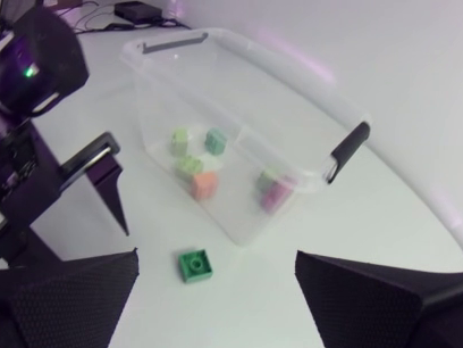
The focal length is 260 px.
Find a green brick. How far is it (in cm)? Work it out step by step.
Position in the image: (196, 268)
Endpoints: (182, 269), (209, 262)
Size in pixels = √((209 − 182)² + (269 − 262)²) = 28 px
Actual size ≈ 3.3 cm
Depth = focal length × actual size ÷ size in pixels = 260 × 3.3 ÷ 28 = 30.6 cm
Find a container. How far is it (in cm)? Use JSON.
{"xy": [238, 96], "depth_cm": 39.9}
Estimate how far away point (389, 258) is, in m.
0.367
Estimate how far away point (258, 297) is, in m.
0.296
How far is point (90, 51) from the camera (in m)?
0.619
